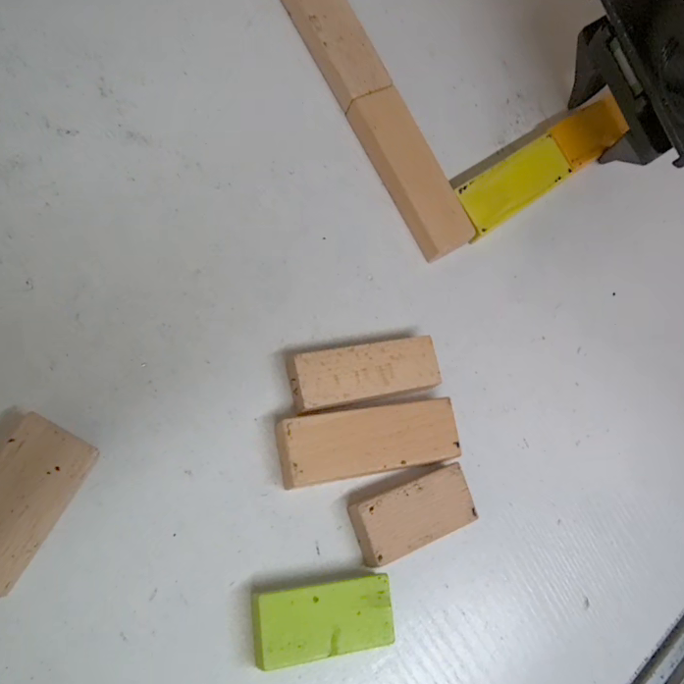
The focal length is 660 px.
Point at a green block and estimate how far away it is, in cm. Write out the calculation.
Position in the image: (314, 623)
Opposite edges: (255, 633), (391, 610)
Span in pixels = √((391 − 255)² + (633 − 610)²) = 138 px
Actual span ≈ 5.9 cm
Depth = focal length × actual span / span in pixels = 660 × 5.9 / 138 = 28.2 cm
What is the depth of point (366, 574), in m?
0.308
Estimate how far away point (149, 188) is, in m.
0.302
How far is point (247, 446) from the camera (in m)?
0.297
